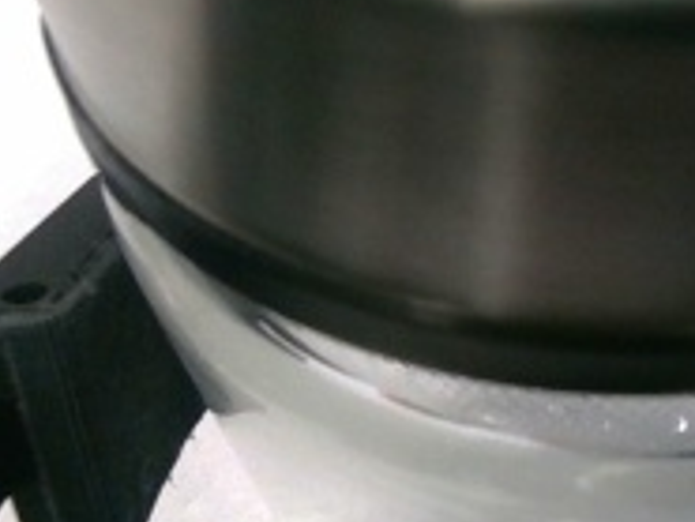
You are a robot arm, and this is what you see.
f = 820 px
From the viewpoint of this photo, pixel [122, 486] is 3.4 inches away.
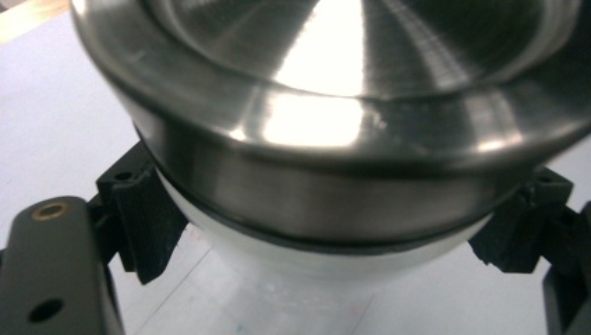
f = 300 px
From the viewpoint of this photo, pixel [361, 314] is 6.4 inches away.
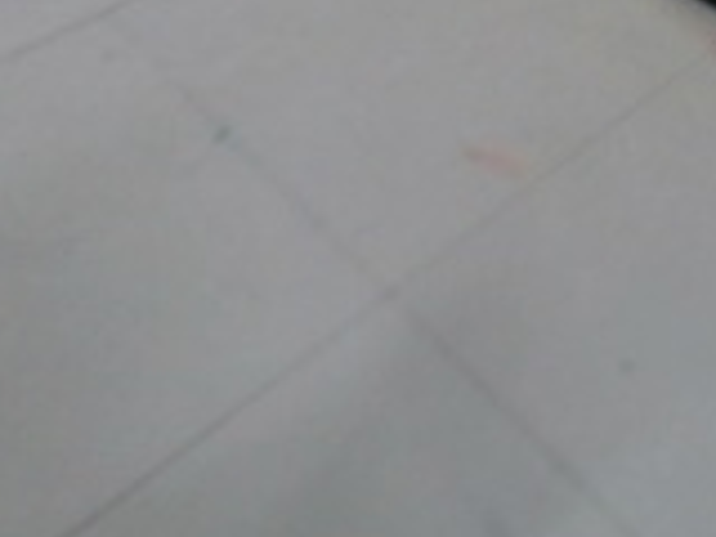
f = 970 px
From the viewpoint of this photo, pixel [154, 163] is 7.7 inches away.
